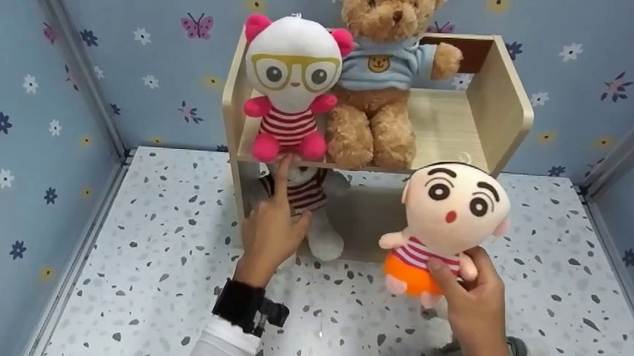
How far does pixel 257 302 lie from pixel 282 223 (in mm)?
116

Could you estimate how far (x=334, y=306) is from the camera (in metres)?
0.751

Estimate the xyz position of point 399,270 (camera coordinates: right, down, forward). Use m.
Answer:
(0.105, 0.119, 0.500)

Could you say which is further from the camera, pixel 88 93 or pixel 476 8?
pixel 88 93

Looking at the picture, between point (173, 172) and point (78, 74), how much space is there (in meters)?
0.300

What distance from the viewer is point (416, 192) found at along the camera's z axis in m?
0.477

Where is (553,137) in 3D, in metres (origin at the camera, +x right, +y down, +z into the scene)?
(0.525, -0.089, 0.939)

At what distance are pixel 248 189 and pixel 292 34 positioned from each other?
0.343 meters

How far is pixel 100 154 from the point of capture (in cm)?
93.1

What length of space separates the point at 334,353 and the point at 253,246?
304 millimetres

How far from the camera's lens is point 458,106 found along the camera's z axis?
707mm

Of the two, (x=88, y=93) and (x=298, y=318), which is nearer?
(x=298, y=318)

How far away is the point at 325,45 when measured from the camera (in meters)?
0.497

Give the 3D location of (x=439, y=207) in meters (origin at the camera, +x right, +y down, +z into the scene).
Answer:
(0.139, 0.035, 0.458)

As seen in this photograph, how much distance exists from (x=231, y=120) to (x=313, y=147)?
0.125m

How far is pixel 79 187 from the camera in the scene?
85.2 cm

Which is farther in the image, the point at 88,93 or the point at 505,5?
the point at 88,93

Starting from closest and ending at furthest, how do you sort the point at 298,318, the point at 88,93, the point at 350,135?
the point at 350,135 < the point at 298,318 < the point at 88,93

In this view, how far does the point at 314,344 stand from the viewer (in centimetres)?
69.7

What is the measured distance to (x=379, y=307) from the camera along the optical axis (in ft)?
2.482

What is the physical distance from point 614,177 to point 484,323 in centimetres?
74.2

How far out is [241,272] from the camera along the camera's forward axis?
50.8cm

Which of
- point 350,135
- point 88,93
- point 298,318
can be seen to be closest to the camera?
point 350,135
